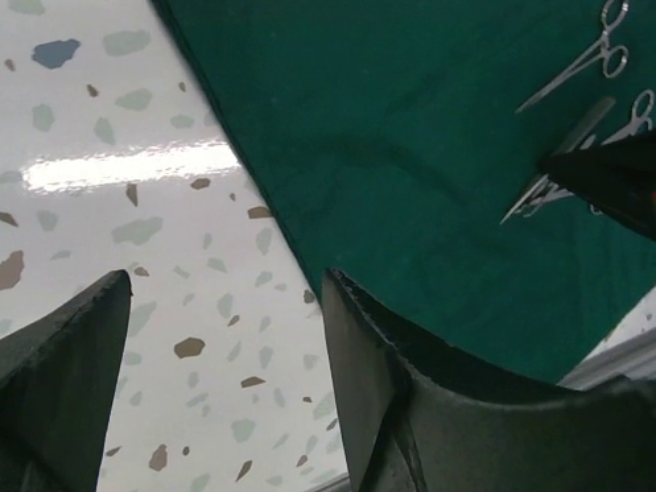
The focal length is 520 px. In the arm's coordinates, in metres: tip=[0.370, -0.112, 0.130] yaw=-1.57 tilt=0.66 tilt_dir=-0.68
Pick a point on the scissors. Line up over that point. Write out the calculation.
Scissors: pixel (599, 50)
Going straight down, the gripper lands at: (127, 165)
Offset right in the image ~ 0.360 m
Offset up in the image ~ 0.046 m
Image right, in the arm's axes = (cos(yaw), sin(yaw)) = (cos(-1.57), sin(-1.57)) = (0.001, -1.000)
Image up, in the arm's axes = (-sin(yaw), cos(yaw)) = (1.000, 0.001)
Move = offset right * image right + offset up * image up = 0.360 * (0.001, -1.000) + 0.046 * (1.000, 0.001) = (0.046, -0.360) m
Target = tip + move = (0.370, -0.112) + (0.046, -0.360) = (0.416, -0.472) m
Length of the move = sqrt(0.046**2 + (-0.360)**2) = 0.363 m
Lined up before moving (within 0.02 m)? 0.363 >= 0.02, so no
